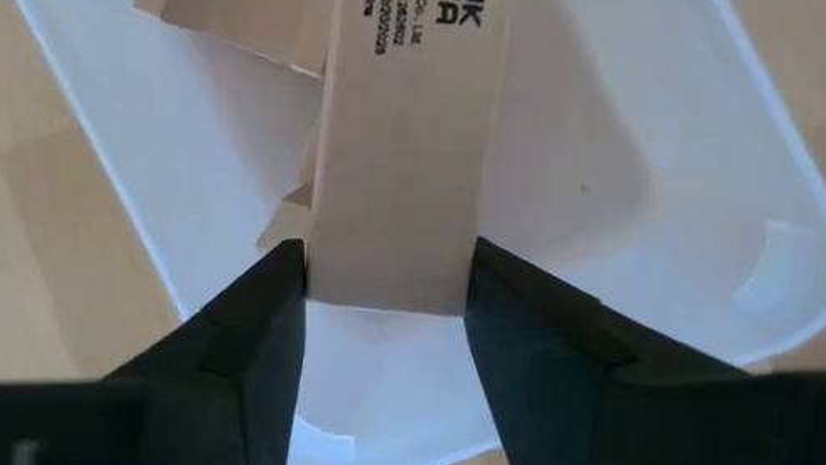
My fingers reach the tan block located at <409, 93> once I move 0.002 m right, 0.037 m up and 0.007 m back.
